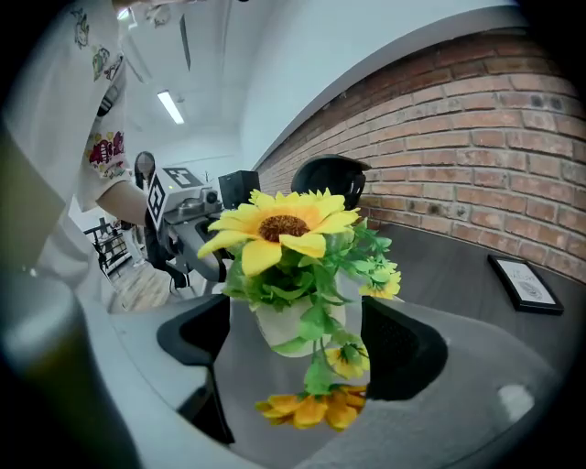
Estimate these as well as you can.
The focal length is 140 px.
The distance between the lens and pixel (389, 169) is 48.3 centimeters.
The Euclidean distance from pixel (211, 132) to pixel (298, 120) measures 362.6 centimeters.
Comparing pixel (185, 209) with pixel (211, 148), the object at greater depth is pixel (211, 148).
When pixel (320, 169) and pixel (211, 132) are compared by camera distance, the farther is pixel (211, 132).
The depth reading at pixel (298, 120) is 82.3 centimeters.
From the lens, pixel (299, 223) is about 10.2 centimeters away.
